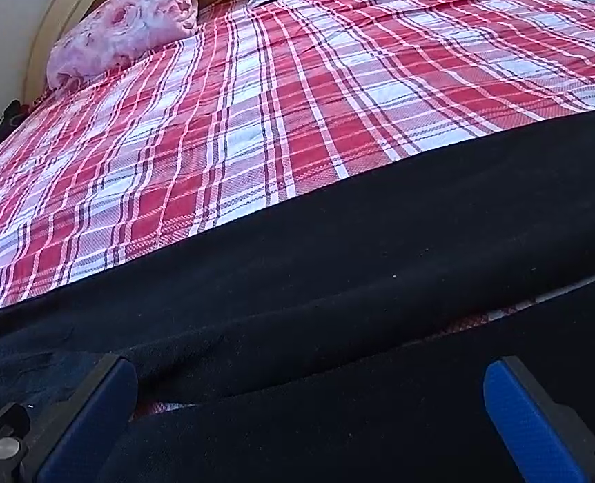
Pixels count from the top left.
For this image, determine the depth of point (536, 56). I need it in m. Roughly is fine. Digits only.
0.43
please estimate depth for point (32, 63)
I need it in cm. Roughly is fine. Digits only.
157
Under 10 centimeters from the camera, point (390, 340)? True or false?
false
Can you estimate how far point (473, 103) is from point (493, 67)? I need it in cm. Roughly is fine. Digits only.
11
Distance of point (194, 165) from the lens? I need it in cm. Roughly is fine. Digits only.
45
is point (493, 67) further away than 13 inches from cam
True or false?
true
